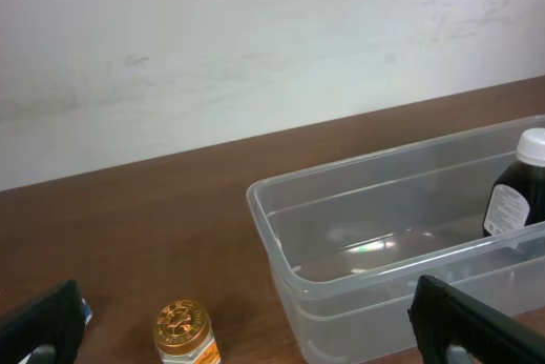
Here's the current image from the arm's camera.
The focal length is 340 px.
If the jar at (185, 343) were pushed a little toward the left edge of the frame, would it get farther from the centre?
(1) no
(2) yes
(2)
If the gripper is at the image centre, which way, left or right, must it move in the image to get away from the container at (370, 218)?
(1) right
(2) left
(2)
